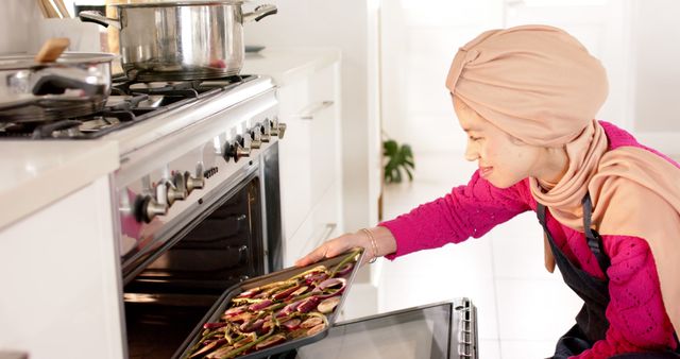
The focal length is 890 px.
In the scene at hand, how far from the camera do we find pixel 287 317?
1.31 metres

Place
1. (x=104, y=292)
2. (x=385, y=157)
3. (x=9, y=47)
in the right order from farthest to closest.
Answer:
1. (x=385, y=157)
2. (x=9, y=47)
3. (x=104, y=292)

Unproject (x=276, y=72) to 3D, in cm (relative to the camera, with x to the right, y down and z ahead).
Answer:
(-15, -25, 206)

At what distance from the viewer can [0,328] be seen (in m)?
0.83

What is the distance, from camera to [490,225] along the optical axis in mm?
1820

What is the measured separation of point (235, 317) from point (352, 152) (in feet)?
5.49

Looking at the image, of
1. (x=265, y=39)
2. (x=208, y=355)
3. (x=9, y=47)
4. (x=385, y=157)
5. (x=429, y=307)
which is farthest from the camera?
(x=385, y=157)

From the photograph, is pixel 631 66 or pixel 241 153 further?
pixel 631 66

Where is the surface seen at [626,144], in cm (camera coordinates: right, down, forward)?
(48, -6, 150)

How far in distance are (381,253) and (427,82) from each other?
4.11m

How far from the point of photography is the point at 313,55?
269cm

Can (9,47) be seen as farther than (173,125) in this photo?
Yes

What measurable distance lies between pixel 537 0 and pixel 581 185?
4.44 meters

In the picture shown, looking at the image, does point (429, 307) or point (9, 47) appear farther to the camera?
point (9, 47)

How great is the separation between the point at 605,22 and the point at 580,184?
14.8 feet

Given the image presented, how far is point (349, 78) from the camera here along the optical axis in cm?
297

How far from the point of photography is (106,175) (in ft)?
3.49

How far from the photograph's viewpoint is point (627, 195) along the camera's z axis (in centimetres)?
140

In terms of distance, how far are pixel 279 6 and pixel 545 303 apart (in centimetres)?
146

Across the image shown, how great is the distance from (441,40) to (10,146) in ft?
15.6

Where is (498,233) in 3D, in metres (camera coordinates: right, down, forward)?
(0.76, 0.26, 4.24)

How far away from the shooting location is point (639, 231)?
4.50 feet

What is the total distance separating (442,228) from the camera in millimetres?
1772
